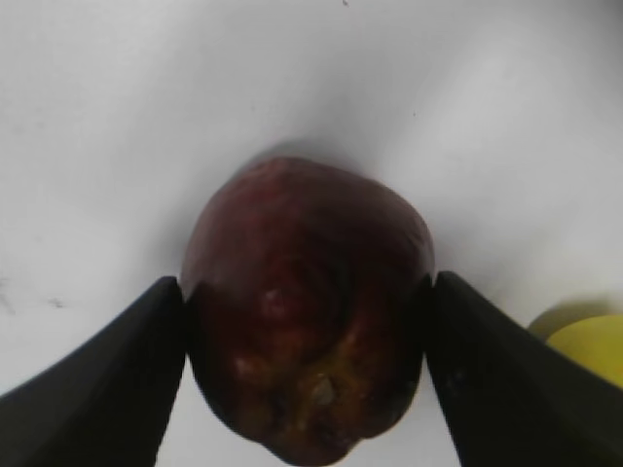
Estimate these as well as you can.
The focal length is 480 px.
> Give the 3D distance separating the spot at (601, 55) and the spot at (52, 179). Answer in centimetres. Just the number.
16.4
> Between the spot at (17, 372) and the spot at (248, 387), what's the distance? Answer in centimetres. Just the number.
13.4
> camera to the spot at (17, 372) distance pls
Answer in centimetres. Just the number.
18.3
